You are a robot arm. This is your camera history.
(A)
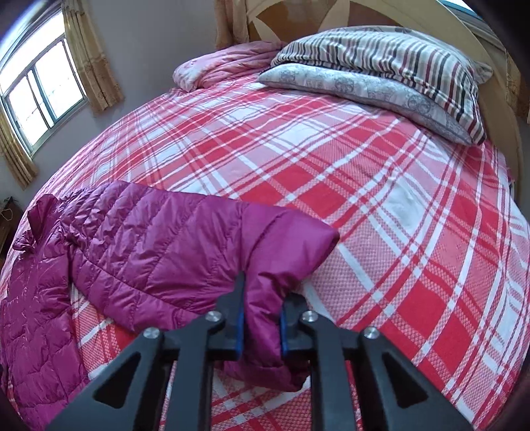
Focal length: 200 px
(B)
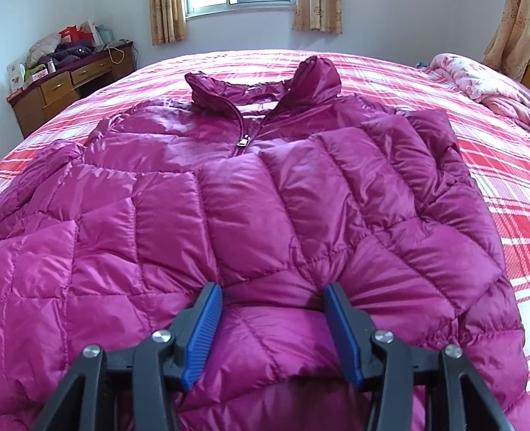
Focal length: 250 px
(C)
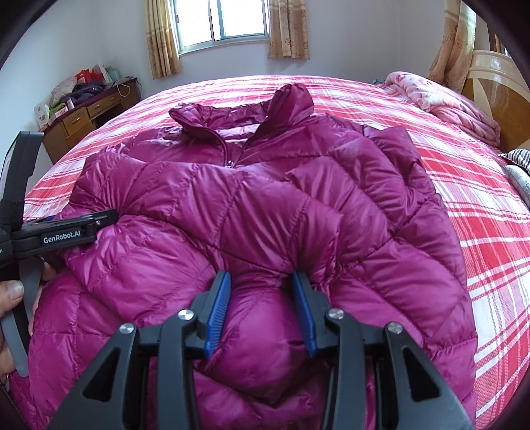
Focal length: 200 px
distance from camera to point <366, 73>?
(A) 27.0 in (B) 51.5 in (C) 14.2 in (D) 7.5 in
B

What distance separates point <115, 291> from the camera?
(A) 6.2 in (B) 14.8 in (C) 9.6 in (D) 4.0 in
D

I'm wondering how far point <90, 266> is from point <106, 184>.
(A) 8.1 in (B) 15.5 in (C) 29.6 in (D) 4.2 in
D

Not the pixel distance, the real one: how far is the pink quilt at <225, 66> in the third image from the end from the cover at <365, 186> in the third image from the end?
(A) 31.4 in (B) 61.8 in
A

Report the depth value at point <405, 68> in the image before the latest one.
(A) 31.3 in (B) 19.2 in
A

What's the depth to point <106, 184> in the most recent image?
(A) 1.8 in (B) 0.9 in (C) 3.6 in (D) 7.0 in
D

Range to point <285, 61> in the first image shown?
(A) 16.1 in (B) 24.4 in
A

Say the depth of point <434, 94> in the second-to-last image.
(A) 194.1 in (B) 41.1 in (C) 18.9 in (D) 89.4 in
C

